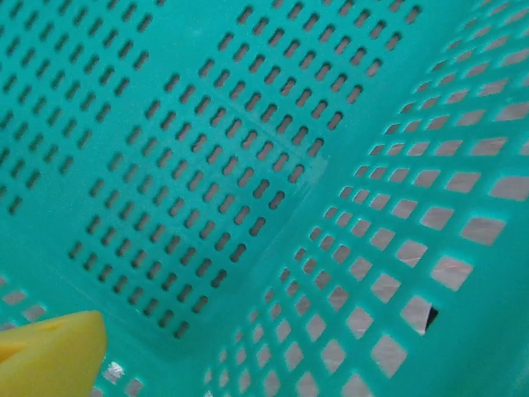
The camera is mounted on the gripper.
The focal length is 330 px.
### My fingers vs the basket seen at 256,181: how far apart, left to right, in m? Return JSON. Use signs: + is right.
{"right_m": -0.005}

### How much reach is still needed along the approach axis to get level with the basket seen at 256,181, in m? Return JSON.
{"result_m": 0.087}

